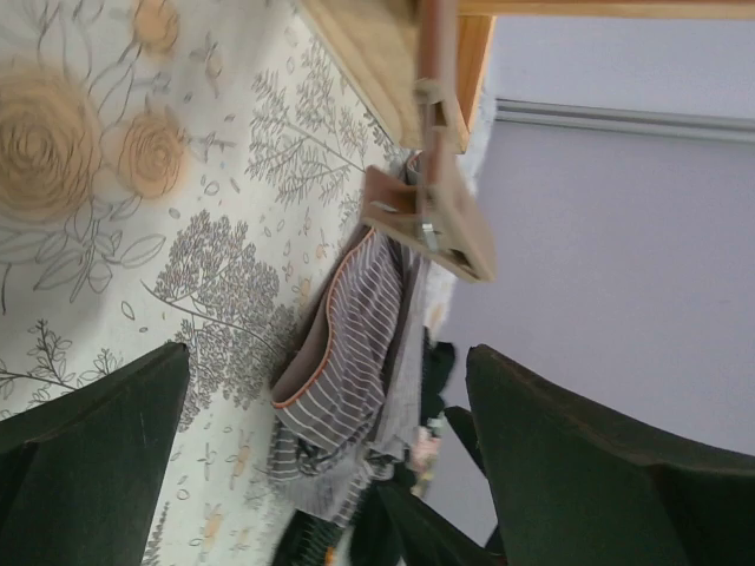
Prompt: In 3D, how far are the fingertips from the grey striped underwear at (x=345, y=394)?
a) 3 cm b) 7 cm c) 16 cm
Response: c

